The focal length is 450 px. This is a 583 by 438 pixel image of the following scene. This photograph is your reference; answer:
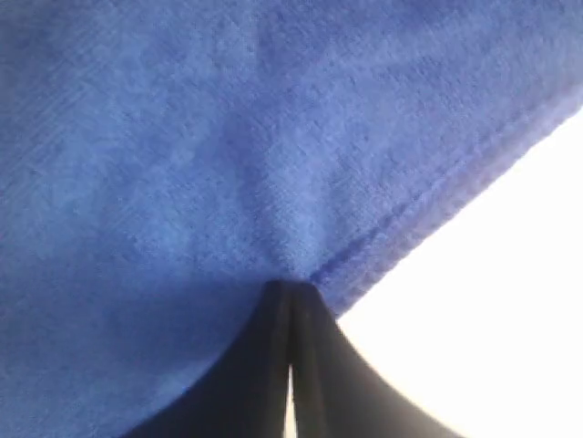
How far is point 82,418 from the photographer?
12.0 centimetres

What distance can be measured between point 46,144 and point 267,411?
7.3 centimetres

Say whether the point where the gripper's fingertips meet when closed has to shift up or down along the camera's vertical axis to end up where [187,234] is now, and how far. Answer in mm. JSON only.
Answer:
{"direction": "up", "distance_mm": 24}

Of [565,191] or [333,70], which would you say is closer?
[333,70]

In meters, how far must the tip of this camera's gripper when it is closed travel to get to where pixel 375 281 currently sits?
0.03

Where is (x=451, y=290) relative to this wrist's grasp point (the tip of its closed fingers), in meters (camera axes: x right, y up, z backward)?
(0.049, 0.005, -0.016)

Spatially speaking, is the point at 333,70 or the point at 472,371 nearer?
the point at 333,70

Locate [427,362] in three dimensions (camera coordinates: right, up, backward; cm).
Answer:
(4.4, -5.1, -14.4)

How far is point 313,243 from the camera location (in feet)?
0.38

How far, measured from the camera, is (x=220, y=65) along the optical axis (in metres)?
0.10

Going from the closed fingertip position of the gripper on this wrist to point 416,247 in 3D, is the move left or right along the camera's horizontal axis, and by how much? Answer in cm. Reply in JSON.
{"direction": "right", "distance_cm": 3.6}

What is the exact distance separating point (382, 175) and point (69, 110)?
74mm

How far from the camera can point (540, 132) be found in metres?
0.12

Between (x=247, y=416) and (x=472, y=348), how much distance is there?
0.11 m

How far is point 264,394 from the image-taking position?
6.9 cm

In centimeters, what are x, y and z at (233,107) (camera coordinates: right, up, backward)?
(-1.3, 2.2, -10.5)

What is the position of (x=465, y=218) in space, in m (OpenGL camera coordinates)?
(0.050, -0.005, -0.129)

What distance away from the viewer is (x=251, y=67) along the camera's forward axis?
0.10 metres

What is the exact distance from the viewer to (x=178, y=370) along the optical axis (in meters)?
0.12

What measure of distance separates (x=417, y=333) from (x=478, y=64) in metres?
0.08

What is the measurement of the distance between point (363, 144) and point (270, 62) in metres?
0.03

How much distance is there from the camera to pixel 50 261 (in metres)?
0.10

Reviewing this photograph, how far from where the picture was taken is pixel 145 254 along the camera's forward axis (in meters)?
0.11
